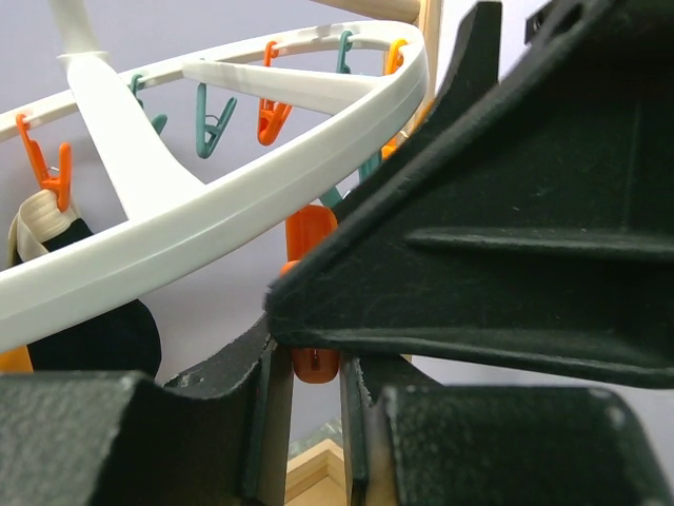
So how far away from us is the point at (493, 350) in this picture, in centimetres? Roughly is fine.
8 cm

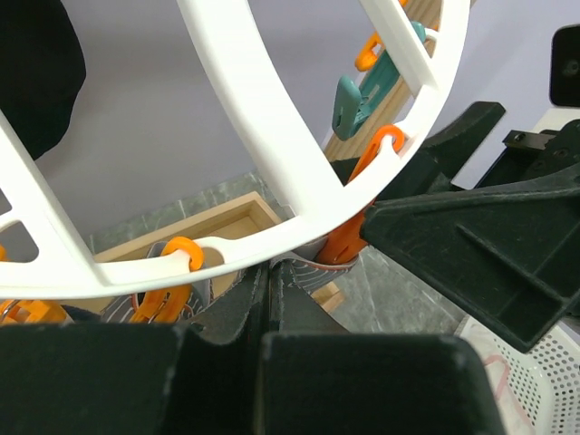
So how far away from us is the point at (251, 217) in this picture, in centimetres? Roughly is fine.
63 cm

